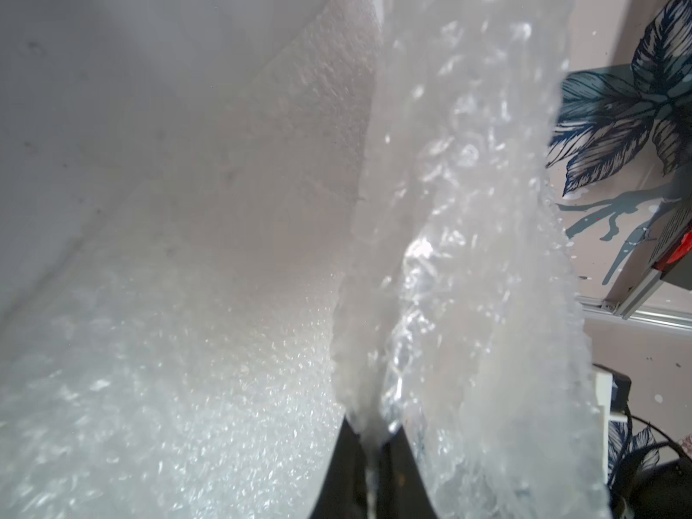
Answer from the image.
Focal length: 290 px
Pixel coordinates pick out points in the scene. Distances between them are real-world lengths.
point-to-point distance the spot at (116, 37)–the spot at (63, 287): 0.078 m.
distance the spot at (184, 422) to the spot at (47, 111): 0.121 m.
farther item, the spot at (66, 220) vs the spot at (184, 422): The spot at (184, 422).
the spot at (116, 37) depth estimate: 0.101 m.
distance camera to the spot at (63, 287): 0.099 m.
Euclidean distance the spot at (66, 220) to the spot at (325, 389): 0.195 m.
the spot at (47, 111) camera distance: 0.091 m.
